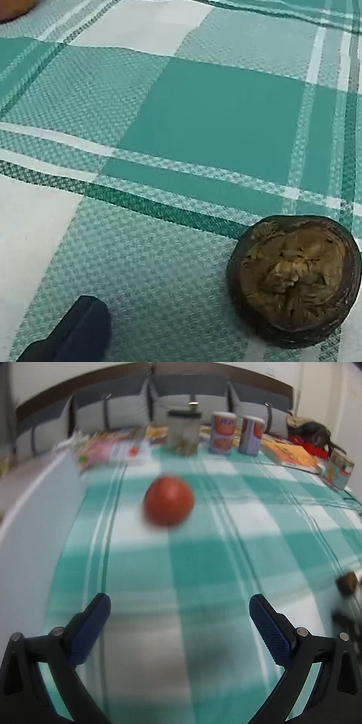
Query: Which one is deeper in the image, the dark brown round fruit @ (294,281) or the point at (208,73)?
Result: the point at (208,73)
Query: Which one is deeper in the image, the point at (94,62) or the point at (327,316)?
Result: the point at (94,62)
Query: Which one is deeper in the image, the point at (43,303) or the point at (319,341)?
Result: the point at (43,303)
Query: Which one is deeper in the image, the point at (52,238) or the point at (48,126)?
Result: the point at (48,126)
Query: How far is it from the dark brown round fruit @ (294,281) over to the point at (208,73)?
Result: ~130 mm
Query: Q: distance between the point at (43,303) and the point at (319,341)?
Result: ~90 mm
